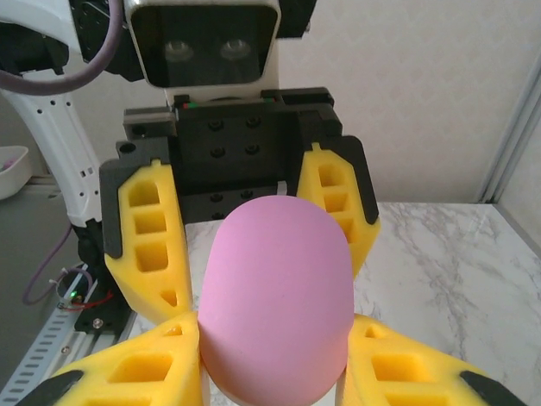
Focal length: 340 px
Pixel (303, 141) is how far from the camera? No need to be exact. 14 cm
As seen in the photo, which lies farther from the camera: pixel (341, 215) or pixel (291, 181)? Pixel (291, 181)
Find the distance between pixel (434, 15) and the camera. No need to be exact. 60 cm
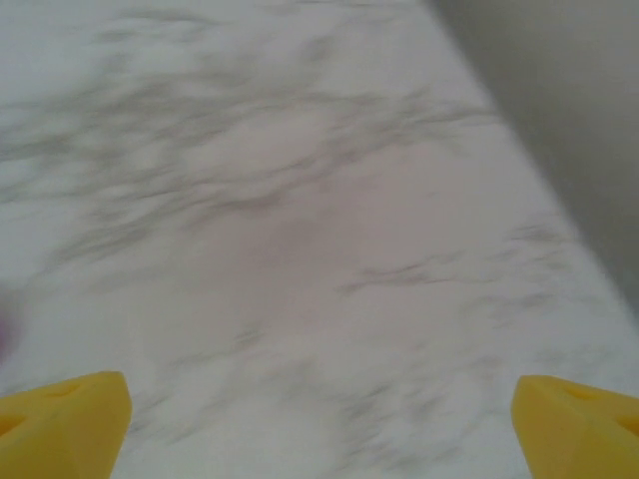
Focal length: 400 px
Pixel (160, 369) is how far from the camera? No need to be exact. 23 cm
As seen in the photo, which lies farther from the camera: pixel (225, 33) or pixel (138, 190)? Pixel (225, 33)
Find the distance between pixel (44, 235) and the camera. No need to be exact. 26 cm
